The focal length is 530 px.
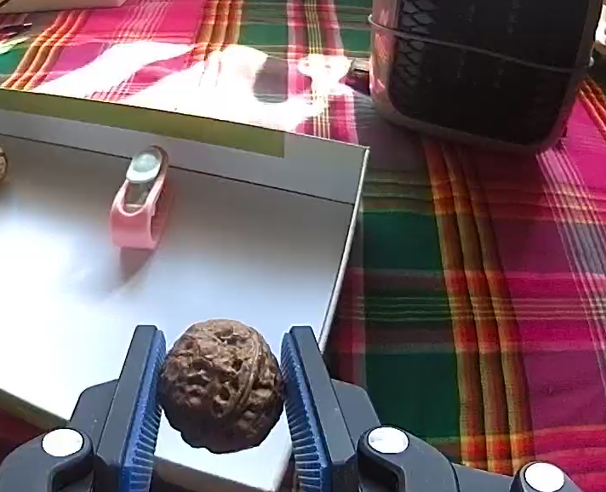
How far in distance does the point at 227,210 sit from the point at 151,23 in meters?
0.220

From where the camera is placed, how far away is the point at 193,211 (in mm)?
238

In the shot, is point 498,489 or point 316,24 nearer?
point 498,489

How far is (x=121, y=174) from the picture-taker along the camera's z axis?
0.818ft

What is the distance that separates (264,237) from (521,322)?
0.395ft

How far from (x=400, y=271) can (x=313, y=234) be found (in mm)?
42

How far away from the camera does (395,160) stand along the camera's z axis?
0.903 ft

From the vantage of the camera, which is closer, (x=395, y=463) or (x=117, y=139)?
(x=395, y=463)

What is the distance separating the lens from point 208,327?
0.112 m

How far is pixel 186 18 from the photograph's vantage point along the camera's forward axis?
0.378 meters

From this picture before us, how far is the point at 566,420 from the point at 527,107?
0.499 ft

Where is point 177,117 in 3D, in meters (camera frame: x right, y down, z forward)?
(-0.057, -0.059, 0.233)

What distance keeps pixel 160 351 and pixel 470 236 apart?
0.175m

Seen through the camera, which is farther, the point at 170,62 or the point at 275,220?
the point at 170,62

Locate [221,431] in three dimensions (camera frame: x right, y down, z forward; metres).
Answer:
(-0.016, 0.038, 0.102)

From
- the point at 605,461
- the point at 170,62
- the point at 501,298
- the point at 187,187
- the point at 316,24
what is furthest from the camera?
the point at 316,24

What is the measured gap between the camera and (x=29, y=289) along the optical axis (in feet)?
0.668

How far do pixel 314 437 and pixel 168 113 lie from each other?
0.186 metres

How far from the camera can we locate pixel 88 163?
0.254m

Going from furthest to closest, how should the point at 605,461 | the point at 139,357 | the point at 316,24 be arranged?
the point at 316,24 > the point at 605,461 > the point at 139,357

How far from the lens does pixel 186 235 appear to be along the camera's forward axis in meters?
0.229

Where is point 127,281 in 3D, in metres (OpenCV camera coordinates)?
(-0.073, 0.015, 0.211)

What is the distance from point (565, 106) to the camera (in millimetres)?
243
